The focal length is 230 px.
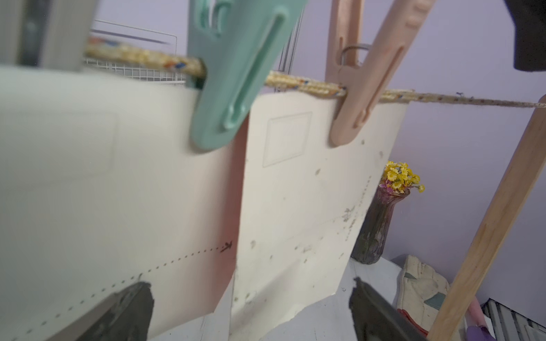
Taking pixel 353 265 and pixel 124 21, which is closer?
pixel 124 21

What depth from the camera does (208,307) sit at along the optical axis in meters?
0.110

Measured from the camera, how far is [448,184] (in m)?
0.646

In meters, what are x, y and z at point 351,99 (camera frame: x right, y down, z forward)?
(0.028, -0.024, 0.087)

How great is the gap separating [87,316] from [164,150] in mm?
54

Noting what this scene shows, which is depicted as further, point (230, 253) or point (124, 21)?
point (124, 21)

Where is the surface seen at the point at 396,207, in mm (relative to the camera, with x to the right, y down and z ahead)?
(364, 102, 731)

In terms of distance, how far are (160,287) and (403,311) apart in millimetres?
614

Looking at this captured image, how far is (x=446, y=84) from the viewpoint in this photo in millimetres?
592

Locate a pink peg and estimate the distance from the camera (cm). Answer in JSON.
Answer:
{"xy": [364, 77], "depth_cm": 8.1}

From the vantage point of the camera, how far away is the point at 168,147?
5.9 cm

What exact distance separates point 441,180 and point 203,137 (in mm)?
749

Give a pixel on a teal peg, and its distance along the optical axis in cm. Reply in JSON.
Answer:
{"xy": [241, 49], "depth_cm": 4.9}

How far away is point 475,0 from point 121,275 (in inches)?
30.13

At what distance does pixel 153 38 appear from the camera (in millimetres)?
395

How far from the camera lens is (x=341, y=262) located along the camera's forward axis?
16.6cm

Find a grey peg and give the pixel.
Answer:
[18,12]

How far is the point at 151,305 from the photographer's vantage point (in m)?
0.081

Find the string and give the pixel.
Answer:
[450, 99]

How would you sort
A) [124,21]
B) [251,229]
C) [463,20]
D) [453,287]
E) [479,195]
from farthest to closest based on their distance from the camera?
[479,195] → [463,20] → [453,287] → [124,21] → [251,229]

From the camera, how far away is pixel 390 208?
621 mm
